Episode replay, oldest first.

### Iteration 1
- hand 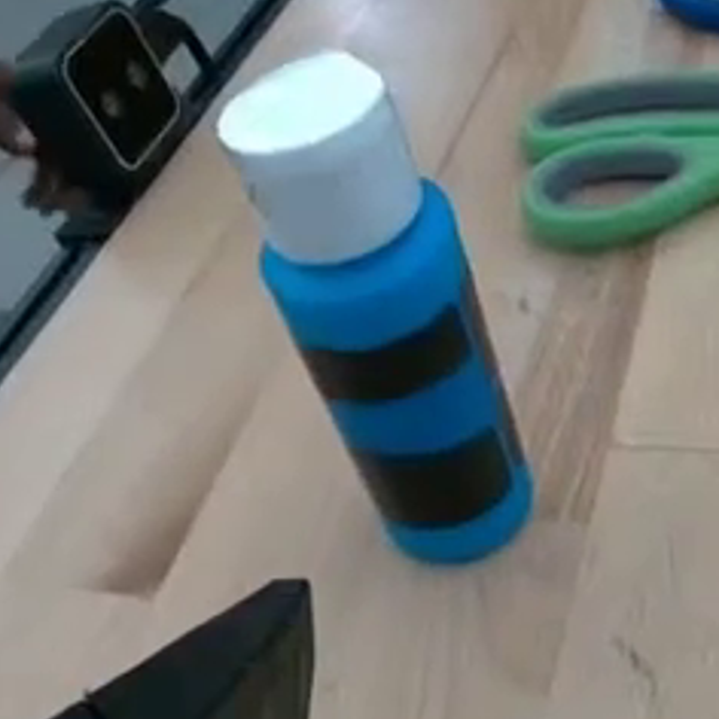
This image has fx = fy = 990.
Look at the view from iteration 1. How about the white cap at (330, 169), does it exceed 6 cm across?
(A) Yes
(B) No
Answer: B

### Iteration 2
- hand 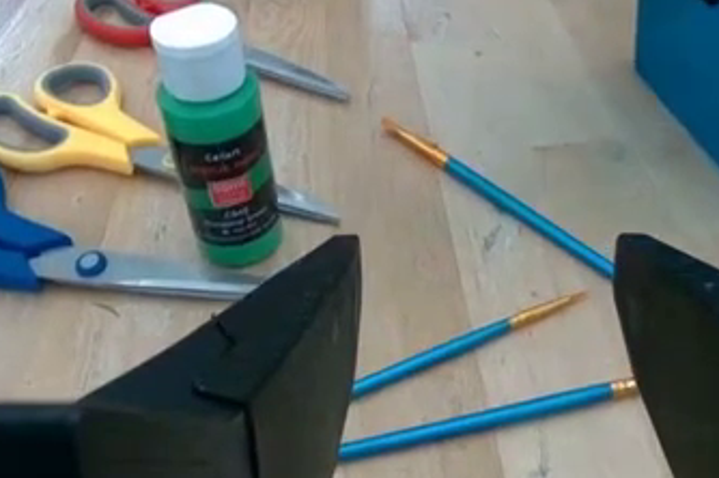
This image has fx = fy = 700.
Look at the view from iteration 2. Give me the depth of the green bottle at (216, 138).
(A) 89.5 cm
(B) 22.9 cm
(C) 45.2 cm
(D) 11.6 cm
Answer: B
